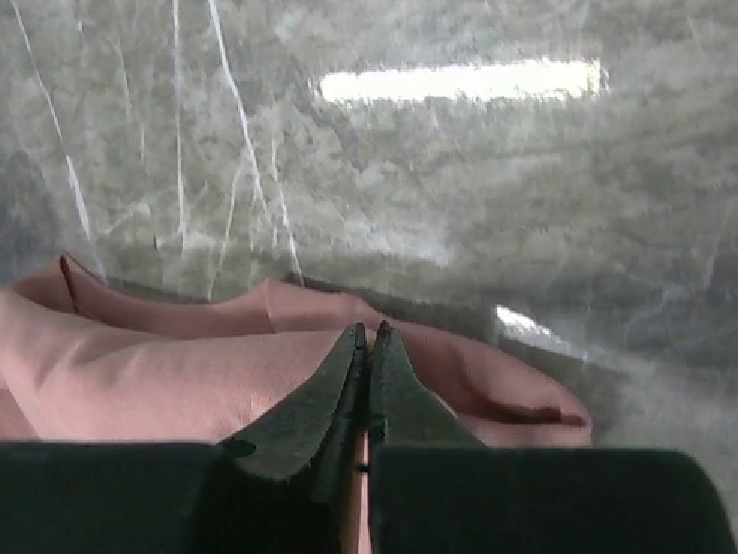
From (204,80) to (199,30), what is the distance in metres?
0.015

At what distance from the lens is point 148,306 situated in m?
0.238

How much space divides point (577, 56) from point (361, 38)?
0.057m

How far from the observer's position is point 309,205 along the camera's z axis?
0.602 feet

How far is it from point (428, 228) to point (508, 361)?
0.042m

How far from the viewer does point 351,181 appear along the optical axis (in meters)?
0.173

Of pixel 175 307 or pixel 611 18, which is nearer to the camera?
pixel 611 18

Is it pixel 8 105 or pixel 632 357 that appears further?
pixel 8 105

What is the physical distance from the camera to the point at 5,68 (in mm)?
242

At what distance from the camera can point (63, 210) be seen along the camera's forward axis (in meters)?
0.253

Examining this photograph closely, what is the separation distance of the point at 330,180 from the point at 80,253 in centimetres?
14.0

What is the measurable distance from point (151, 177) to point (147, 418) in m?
0.088

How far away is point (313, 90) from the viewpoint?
0.555 feet

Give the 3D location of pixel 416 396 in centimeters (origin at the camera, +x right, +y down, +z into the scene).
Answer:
(0.8, 2.0, 9.8)

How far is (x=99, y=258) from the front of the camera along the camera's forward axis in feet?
0.822

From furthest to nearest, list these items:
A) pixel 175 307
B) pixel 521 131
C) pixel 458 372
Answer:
1. pixel 175 307
2. pixel 458 372
3. pixel 521 131

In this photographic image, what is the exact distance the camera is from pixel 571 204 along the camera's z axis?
0.141m

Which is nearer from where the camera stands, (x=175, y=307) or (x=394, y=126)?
(x=394, y=126)

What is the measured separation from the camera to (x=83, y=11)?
20.8 centimetres

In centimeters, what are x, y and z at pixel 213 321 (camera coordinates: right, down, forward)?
(-5.7, 1.6, 21.8)

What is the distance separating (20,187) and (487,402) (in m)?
0.226

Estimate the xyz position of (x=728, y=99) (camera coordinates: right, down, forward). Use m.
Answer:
(0.074, -0.037, 0.117)

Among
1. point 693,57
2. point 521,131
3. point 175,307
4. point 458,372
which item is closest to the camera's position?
point 693,57
